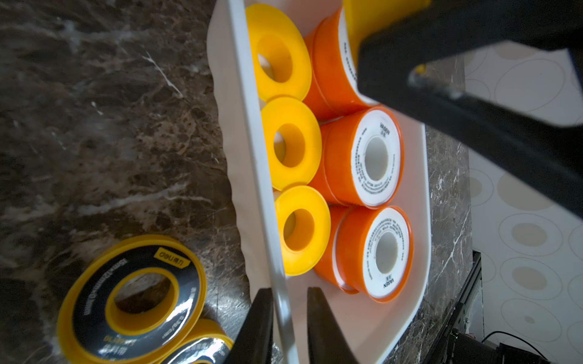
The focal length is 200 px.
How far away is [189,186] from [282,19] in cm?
11.5

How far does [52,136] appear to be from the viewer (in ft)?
0.296

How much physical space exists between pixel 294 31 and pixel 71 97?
4.97 inches

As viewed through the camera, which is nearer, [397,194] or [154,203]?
[154,203]

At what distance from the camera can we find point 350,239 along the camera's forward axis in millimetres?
155

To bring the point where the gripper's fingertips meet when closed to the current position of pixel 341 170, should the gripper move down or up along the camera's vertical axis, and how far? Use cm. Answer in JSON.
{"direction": "up", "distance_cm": 5.8}

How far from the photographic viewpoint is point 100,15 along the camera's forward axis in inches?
3.91

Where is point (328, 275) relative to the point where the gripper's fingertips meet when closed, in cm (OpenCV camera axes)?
(3.2, 2.2, 7.2)

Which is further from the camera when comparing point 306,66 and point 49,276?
point 306,66

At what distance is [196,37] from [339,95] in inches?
3.90

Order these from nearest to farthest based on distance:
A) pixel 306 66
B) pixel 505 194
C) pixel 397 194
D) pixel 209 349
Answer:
pixel 209 349
pixel 306 66
pixel 397 194
pixel 505 194

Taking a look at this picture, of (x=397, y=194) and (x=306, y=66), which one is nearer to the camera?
(x=306, y=66)

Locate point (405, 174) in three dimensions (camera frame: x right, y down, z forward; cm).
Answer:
(10.5, -0.6, 18.4)

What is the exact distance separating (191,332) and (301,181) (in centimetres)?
10.5

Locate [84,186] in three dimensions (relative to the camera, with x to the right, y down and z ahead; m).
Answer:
(-0.097, 0.002, 0.096)

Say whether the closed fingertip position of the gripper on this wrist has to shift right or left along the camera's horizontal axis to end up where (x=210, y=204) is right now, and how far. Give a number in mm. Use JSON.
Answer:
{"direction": "left", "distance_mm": 51}

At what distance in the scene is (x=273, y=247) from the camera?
0.084 metres

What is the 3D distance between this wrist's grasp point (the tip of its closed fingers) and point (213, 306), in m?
0.067

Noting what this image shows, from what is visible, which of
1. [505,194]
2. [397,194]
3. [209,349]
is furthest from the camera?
[505,194]

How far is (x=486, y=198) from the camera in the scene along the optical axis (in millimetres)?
563

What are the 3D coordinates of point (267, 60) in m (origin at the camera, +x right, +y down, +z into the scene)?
(-0.016, -0.080, 0.144)

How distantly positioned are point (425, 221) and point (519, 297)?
688mm

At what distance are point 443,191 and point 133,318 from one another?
48.7cm

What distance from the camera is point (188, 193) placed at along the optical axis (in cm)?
12.4

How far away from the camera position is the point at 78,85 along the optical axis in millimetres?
95

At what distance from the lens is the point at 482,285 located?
2.011ft

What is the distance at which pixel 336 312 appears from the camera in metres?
0.163
